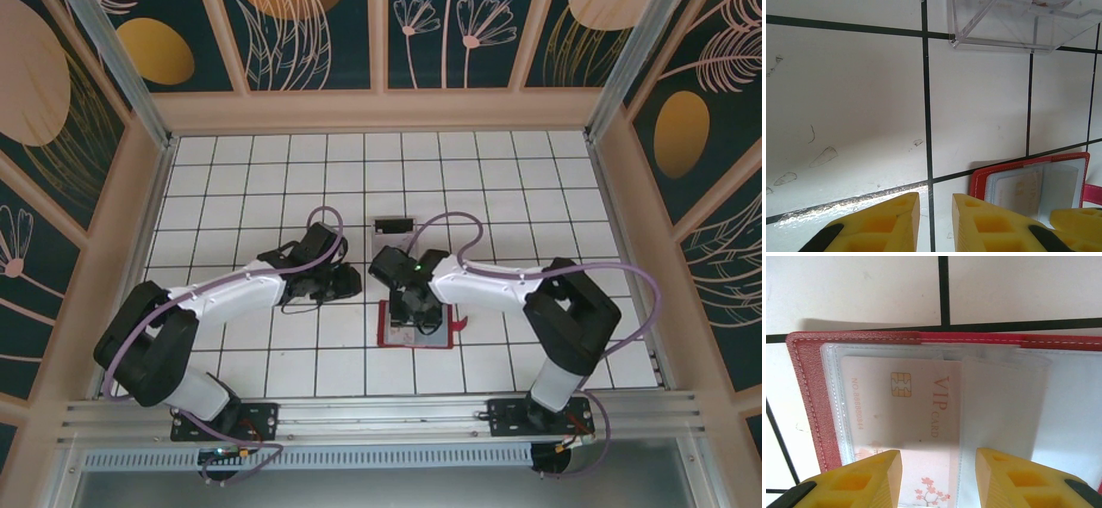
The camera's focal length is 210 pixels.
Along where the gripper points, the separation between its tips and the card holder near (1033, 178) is 78 mm.
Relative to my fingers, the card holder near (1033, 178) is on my right.
